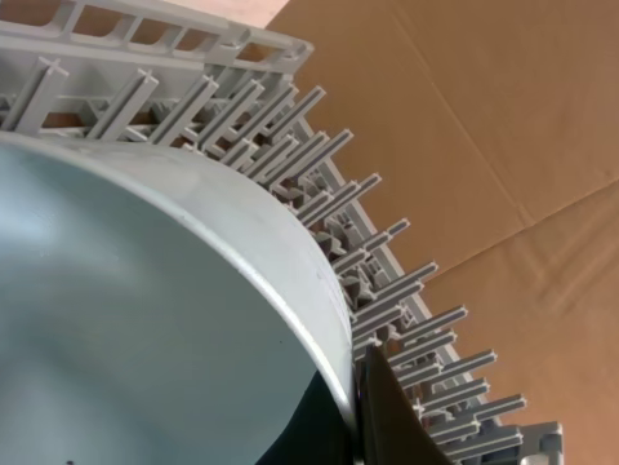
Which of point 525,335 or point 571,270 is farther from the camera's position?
point 525,335

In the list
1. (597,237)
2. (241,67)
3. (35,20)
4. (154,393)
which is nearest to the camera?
(154,393)

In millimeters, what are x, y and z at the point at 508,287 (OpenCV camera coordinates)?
(238, 65, 479)

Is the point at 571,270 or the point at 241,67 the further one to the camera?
the point at 571,270

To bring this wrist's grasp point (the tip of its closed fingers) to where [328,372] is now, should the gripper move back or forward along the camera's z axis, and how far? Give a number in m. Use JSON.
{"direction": "back", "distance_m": 0.025}

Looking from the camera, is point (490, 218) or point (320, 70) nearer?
point (490, 218)

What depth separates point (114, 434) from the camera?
13.6 cm

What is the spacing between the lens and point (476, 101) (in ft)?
1.473

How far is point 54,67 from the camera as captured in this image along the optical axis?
211 mm

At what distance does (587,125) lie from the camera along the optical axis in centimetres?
40.0

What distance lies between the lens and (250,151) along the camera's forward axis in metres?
0.382

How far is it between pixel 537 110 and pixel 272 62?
0.279 metres

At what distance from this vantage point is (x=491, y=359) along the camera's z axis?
1.304ft

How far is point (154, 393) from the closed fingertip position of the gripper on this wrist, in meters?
0.074

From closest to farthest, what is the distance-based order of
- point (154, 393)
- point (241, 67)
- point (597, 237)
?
point (154, 393), point (241, 67), point (597, 237)

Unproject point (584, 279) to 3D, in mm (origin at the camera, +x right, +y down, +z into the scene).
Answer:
(304, 52, 435)

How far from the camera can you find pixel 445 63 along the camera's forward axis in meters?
0.456

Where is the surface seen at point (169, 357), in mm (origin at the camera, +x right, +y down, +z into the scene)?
(-43, 39, 134)

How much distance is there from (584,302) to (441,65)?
1.021 feet

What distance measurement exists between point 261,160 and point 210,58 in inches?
3.62

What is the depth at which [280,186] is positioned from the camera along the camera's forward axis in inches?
16.23

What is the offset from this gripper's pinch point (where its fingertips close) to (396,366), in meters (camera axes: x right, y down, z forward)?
(0.077, 0.095, 0.305)

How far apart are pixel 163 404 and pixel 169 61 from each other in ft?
0.869

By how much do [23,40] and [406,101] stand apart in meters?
0.372

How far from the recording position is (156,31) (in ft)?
1.031

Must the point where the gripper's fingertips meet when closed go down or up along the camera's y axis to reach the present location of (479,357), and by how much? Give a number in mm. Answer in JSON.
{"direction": "down", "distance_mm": 90}
